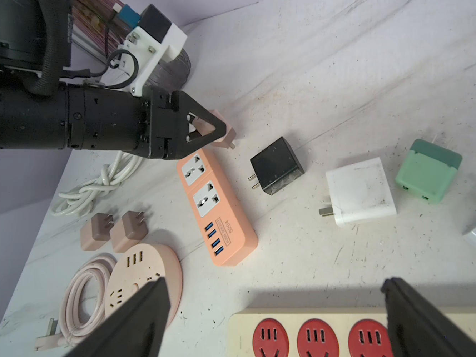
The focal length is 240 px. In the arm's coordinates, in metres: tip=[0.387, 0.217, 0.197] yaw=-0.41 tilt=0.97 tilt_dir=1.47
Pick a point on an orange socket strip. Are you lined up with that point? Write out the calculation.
Orange socket strip: at (216, 206)
Where the gripper would land if lowered straight down: (346, 284)
Offset right in the picture ≈ -0.143 m
Offset up in the picture ≈ 0.082 m
Picture right, in the arm's axes = (cos(yaw), sin(yaw)) = (cos(-0.41), sin(-0.41)) = (0.917, -0.399)
Picture up, in the arm's axes = (-sin(yaw), cos(yaw)) = (0.399, 0.917)
Move = offset right · picture right + offset up · picture up = -0.143 · (0.917, -0.399) + 0.082 · (0.399, 0.917) = (-0.098, 0.132) m
Goal = tip + move = (0.387, 0.217) + (-0.098, 0.132) = (0.289, 0.349) m
Length of the move = √((-0.098)² + 0.132²) = 0.164 m
Lined up (within 0.02 m)? 0.164 ≥ 0.02, so no
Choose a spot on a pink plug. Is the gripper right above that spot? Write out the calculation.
Pink plug: at (229, 138)
Where the gripper would land if lowered straight down: (346, 284)
Offset right in the picture ≈ -0.144 m
Offset up in the picture ≈ 0.180 m
Picture right, in the arm's axes = (cos(yaw), sin(yaw)) = (cos(-0.41), sin(-0.41)) = (0.917, -0.399)
Picture up, in the arm's axes = (-sin(yaw), cos(yaw)) = (0.399, 0.917)
Move = offset right · picture right + offset up · picture up = -0.144 · (0.917, -0.399) + 0.180 · (0.399, 0.917) = (-0.060, 0.223) m
Goal = tip + move = (0.387, 0.217) + (-0.060, 0.223) = (0.327, 0.440) m
Length of the move = √((-0.060)² + 0.223²) = 0.231 m
Lined up (within 0.02 m)? 0.231 ≥ 0.02, so no
